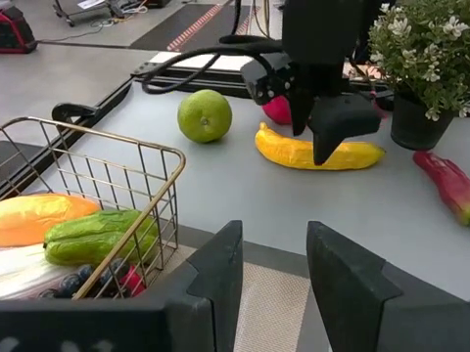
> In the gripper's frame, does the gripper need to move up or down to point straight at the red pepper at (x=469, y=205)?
Down.
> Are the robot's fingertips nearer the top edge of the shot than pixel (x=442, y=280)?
Yep.
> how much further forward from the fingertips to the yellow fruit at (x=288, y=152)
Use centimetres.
30.9 cm.
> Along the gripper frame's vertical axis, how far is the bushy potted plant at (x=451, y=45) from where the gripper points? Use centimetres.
7.5 cm up.
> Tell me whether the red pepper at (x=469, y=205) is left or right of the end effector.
Right.
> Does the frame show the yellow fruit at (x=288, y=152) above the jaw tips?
Yep.
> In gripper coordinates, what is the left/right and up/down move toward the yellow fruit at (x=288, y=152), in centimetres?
4.3 cm to the right / 5.4 cm down.
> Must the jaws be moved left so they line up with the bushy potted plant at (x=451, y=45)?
Nope.
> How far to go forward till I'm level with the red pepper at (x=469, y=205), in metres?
0.208 m.
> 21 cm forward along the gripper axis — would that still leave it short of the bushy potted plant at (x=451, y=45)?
Yep.
